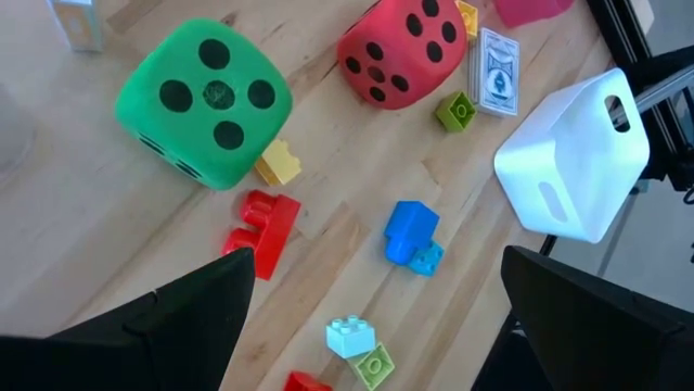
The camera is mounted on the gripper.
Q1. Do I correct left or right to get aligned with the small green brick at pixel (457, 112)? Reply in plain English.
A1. Relative to the gripper, the small green brick at pixel (457, 112) is on the right.

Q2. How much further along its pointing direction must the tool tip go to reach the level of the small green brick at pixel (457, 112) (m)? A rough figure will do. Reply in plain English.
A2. Only counting the approach direction, the small green brick at pixel (457, 112) is forward of the fingertip plane by 0.28 meters.

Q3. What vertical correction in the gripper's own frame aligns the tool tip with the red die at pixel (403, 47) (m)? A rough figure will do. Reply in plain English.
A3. In the gripper's frame, the vertical correction needed to align with the red die at pixel (403, 47) is 0.07 meters up.

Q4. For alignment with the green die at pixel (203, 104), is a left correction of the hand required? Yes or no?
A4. yes

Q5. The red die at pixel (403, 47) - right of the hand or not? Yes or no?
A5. yes

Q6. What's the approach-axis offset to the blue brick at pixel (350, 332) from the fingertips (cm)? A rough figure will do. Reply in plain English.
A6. Looking down the gripper's axis, the fingertips are behind the blue brick at pixel (350, 332) by 14 centimeters.

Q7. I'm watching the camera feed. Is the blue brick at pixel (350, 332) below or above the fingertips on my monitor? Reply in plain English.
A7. The blue brick at pixel (350, 332) appears below the fingertips in the image.

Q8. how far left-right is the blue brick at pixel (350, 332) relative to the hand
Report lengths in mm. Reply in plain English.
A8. To line the gripper up with the blue brick at pixel (350, 332), it needs to move 10 millimeters left.

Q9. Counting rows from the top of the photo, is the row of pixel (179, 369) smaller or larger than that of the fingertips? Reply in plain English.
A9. The row number is larger for pixel (179, 369).

